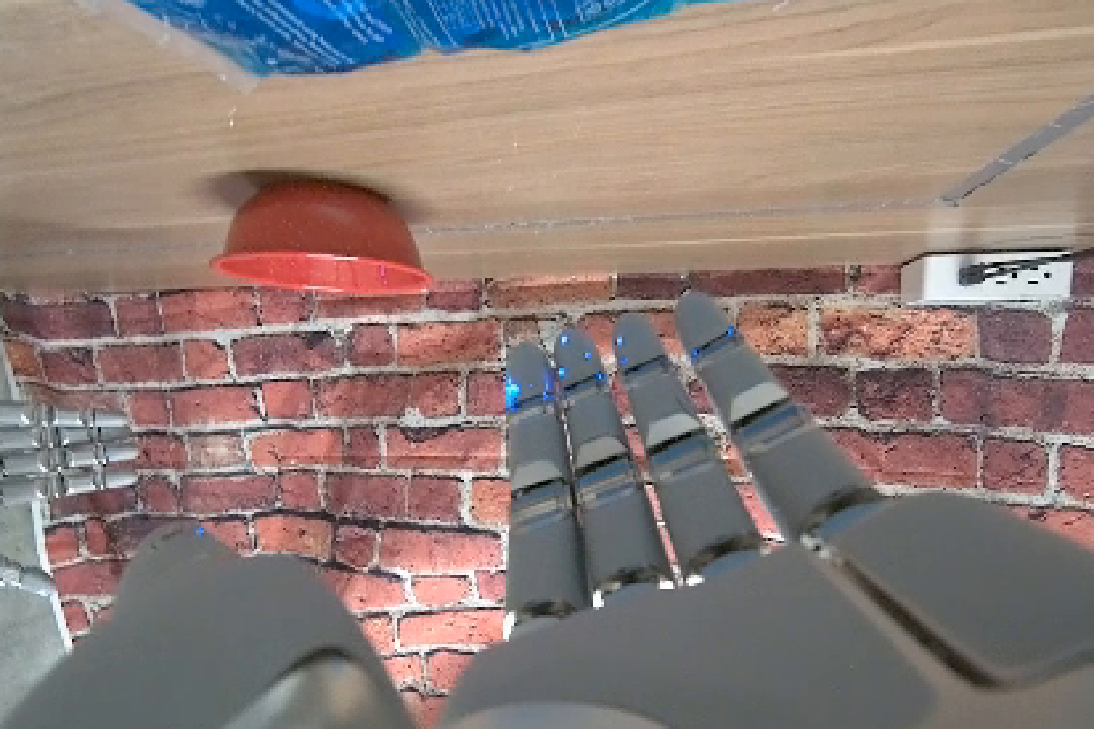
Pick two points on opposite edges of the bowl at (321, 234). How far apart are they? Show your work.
Actual size ≈ 12.2 cm
Opposite edges: (233, 224), (414, 243)
Apparent size = sqrt((414 - 233)^2 + (243 - 224)^2) = 182 px
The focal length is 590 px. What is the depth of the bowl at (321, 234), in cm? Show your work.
Distance from the camera = focal length * actual size / apparent size = 590 * 12.2 / 182 = 39.5 cm
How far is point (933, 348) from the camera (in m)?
0.689
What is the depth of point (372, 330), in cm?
87.8
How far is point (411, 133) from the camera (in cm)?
33.3
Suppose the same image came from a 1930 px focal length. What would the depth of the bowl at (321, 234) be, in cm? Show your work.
Distance from the camera = focal length * actual size / apparent size = 1930 * 12.2 / 182 = 129.4 cm
